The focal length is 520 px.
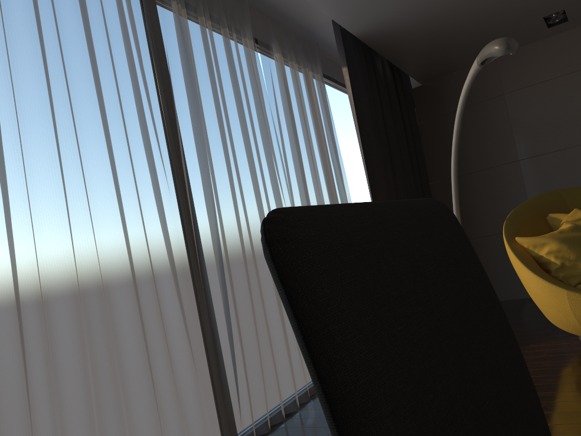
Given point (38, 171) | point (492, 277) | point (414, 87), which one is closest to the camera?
point (38, 171)

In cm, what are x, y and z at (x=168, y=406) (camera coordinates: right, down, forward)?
(-52, 81, 233)

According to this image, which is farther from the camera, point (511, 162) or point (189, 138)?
point (511, 162)

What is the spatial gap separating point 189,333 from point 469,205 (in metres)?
3.82

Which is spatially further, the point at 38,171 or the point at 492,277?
the point at 492,277

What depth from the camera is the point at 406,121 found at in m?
5.27

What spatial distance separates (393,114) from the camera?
16.5 ft

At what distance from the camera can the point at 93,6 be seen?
2.45 m

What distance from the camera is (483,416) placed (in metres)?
0.42

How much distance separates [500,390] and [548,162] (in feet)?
16.5

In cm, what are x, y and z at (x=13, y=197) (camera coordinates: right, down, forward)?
(-96, -7, 194)

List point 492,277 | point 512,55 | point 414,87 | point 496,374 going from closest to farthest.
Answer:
point 496,374 → point 512,55 → point 492,277 → point 414,87

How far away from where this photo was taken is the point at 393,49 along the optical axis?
14.6 feet

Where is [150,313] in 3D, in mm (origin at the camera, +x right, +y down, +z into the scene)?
(-603, 415, 2356)

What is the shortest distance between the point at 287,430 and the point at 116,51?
6.91 ft

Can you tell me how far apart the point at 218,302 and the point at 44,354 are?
966 millimetres

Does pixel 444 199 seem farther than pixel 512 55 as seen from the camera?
Yes

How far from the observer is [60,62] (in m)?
2.20

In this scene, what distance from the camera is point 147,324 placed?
2.35 meters

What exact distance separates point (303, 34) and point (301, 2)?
0.57m

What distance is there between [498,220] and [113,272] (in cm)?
417

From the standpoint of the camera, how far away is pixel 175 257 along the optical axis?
2561 mm

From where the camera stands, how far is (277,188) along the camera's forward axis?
11.2ft
